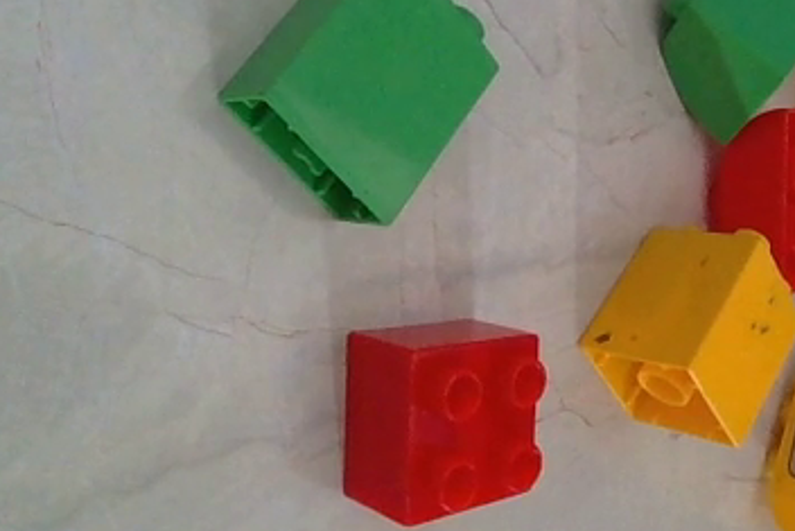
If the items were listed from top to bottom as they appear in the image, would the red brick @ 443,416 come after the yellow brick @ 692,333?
Yes.

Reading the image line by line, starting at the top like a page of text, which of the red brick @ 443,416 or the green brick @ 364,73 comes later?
The red brick.

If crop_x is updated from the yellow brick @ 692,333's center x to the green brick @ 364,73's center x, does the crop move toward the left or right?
Left.

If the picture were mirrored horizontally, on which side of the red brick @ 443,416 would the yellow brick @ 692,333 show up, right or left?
Left.

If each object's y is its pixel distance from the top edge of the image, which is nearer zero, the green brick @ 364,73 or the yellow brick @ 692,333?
The green brick.

